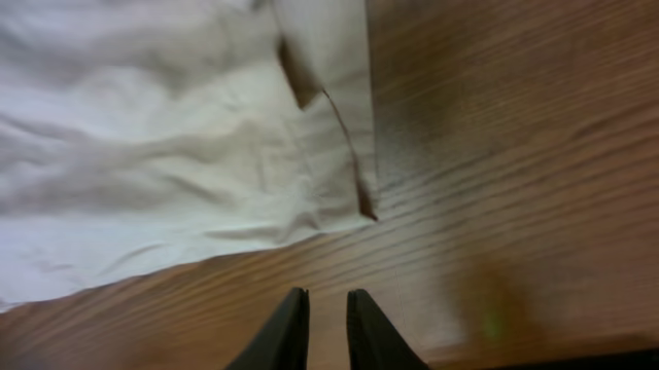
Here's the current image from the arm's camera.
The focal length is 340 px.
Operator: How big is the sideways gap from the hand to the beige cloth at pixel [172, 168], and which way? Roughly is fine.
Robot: 10 cm left
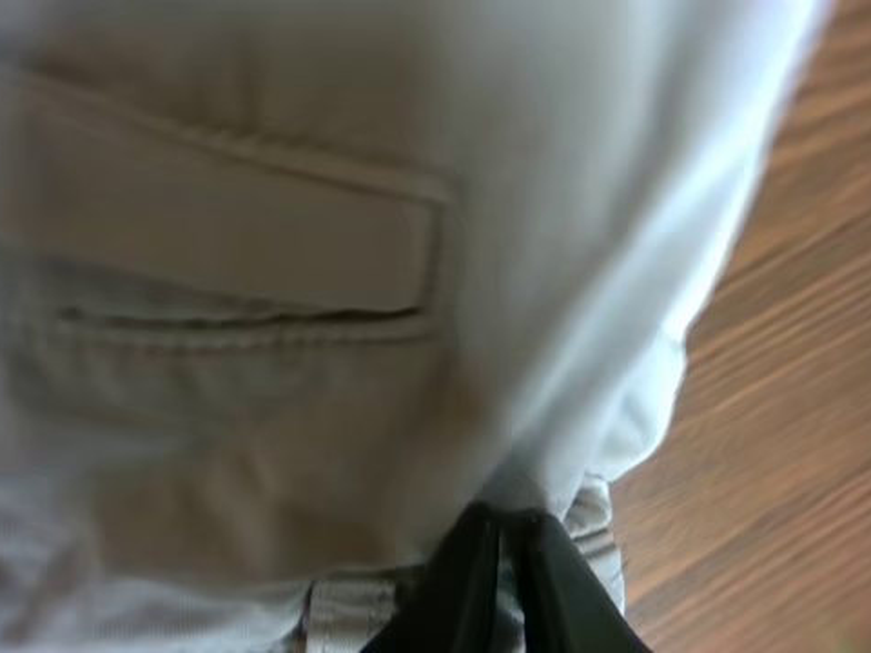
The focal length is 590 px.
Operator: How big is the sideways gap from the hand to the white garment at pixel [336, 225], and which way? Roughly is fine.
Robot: 3 cm left
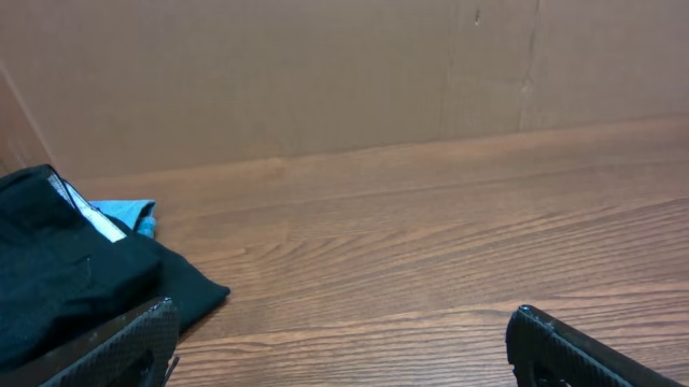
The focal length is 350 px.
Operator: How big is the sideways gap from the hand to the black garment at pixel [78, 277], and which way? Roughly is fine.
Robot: 21 cm left
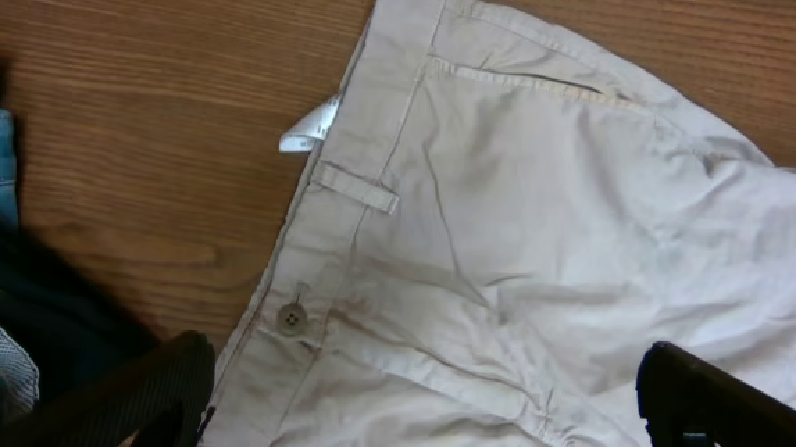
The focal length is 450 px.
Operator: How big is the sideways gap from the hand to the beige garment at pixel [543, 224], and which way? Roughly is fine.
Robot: 8 cm right
